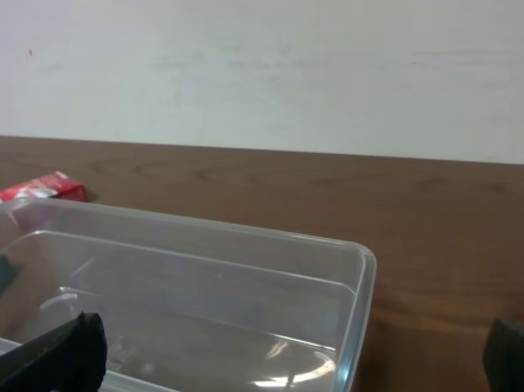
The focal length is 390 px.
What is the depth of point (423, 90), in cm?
52.3
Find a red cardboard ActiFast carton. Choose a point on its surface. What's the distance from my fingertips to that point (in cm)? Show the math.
Where the fingertips would meet: at (293, 347), depth ≈ 9.5 cm
Red cardboard ActiFast carton: at (53, 185), depth ≈ 49.5 cm
Ahead = object depth - fingertip depth = 49.5 - 9.5 = 40.0 cm
Right of the fingertips ≈ -31.1 cm
Down from the fingertips ≈ -6.3 cm
Straight-line distance = √(ahead² + right² + down²) = √(40.0² + (-31.1)² + (-6.3)²) = 51.1 cm
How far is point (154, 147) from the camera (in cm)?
69.1
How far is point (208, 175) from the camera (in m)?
0.577
